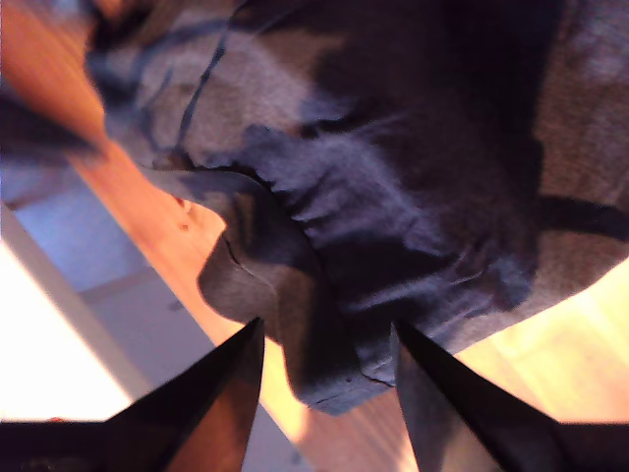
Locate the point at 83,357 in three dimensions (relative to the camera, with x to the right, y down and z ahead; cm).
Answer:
(-15.8, 8.1, 29.9)

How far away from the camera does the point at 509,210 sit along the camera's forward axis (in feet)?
0.59

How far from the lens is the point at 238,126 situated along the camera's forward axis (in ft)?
0.69

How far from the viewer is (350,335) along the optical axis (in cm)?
20.4

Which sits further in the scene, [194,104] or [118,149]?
[118,149]

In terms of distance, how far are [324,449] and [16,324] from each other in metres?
0.23

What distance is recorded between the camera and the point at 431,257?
189mm

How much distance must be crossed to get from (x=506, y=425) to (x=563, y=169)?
0.14m

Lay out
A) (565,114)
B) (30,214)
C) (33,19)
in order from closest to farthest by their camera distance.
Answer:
1. (565,114)
2. (33,19)
3. (30,214)

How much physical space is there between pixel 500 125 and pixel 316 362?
0.13 metres

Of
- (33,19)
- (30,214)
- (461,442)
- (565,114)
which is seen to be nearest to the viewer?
(461,442)

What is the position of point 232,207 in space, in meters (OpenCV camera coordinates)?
(-0.043, -0.014, 0.220)

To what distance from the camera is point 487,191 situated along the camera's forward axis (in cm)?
18.0

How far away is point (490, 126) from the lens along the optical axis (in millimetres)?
180

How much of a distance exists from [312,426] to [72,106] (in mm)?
231

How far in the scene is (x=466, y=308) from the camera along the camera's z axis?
18.6 cm

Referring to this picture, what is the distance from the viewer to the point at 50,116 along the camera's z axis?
0.27 m

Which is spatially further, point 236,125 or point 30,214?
point 30,214

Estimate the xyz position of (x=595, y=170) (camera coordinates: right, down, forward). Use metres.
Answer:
(0.108, -0.026, 0.176)

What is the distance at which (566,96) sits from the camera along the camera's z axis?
17.3cm

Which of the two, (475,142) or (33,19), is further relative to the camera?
(33,19)

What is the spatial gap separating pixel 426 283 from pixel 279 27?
124mm

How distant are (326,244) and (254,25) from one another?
0.328 feet
